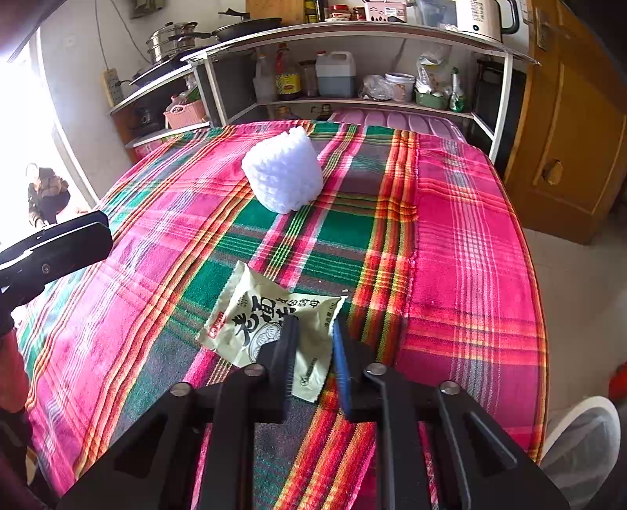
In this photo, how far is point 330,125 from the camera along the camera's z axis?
302 millimetres

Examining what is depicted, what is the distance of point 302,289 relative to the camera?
5.74 inches

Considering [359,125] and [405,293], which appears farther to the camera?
[359,125]

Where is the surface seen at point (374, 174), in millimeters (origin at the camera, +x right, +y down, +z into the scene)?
(59, -85, 213)

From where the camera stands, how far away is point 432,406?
6.2cm

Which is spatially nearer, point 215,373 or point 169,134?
point 215,373

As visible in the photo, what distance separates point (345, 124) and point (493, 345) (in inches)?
12.31

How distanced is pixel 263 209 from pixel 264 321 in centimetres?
11.1

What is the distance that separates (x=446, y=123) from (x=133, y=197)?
1093 millimetres

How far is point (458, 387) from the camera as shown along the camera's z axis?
0.208 ft

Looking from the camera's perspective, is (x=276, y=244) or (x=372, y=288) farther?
(x=276, y=244)

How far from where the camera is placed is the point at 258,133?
0.33 m

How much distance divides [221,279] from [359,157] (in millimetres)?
185

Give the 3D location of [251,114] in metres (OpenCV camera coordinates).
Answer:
(-0.281, -0.696, 0.946)

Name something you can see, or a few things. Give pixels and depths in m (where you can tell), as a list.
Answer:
- pale green snack wrapper [251, 318]: 0.126 m
- white lined bin [580, 436]
- person [43, 192]
- plaid tablecloth [470, 235]: 0.155 m

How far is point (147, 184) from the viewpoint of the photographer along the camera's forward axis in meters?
0.28

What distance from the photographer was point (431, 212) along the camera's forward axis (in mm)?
174

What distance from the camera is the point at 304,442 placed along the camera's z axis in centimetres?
9.1
